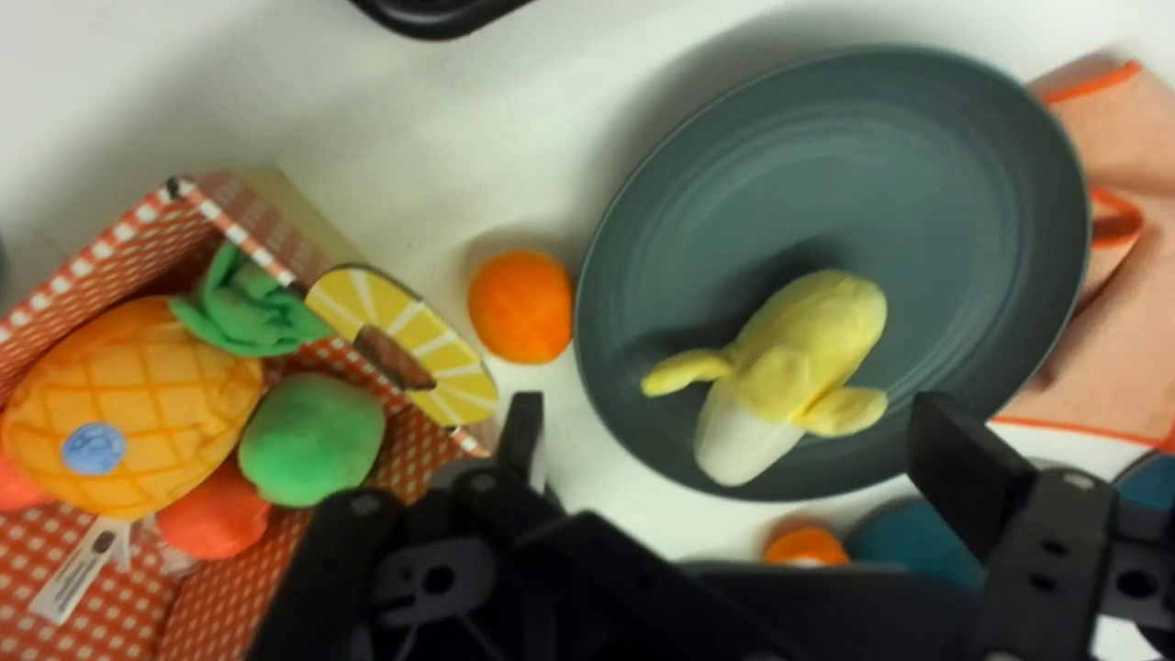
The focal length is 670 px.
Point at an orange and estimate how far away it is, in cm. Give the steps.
Location: (520, 287)
Edge pixels: (520, 251), (520, 363)
Size in the image = 363 - 251 = 112 px
Real size: about 5.3 cm
Distance from the camera = focal length * real size / size in the image = 670 * 5.3 / 112 = 31.7 cm
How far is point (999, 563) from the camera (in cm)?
8.8
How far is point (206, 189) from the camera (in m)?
0.22
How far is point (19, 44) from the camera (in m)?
0.28
